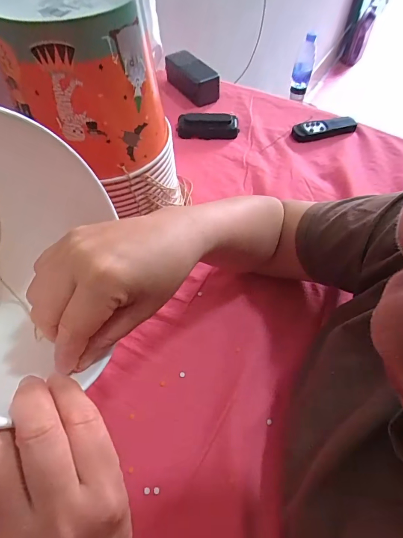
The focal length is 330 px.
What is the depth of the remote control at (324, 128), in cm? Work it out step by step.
Opposite edges: (290, 136), (357, 123)
Physical size across the line of sight ≈ 11.9 cm
Size in the image = √((357 − 290)² + (136 − 123)²) = 68 px
Distance from the camera = focal length × physical size ÷ size in the image = 330 × 11.9 ÷ 68 = 57.8 cm
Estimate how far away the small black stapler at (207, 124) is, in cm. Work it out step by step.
Opposite edges: (177, 125), (238, 127)
Physical size across the line of sight ≈ 10.8 cm
Size in the image = √((238 − 177)² + (127 − 125)²) = 61 px
Distance from the camera = focal length × physical size ÷ size in the image = 330 × 10.8 ÷ 61 = 58.4 cm
